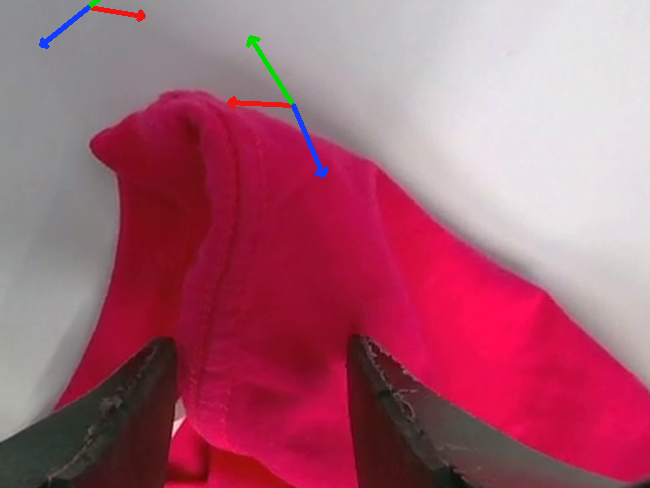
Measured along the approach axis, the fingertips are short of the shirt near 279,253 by 1.4 centimetres.
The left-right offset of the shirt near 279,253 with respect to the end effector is 0.5 centimetres to the right.
